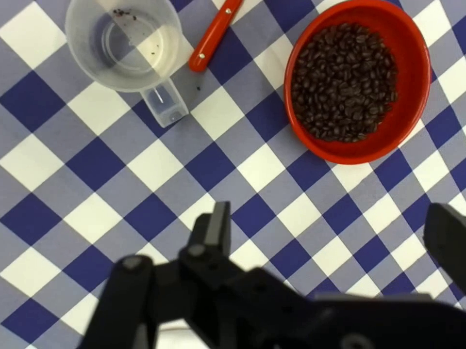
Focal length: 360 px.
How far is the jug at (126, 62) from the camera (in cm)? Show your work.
Actual size: about 9.2 cm
Endpoints: (79, 66), (179, 58)
Apparent size = sqrt((179 - 79)^2 + (66 - 58)^2) = 100 px
Distance = focal length * actual size / apparent size = 360 * 9.2 / 100 = 33.1 cm
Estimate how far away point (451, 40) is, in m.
0.427
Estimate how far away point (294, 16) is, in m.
0.371
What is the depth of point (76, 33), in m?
0.302
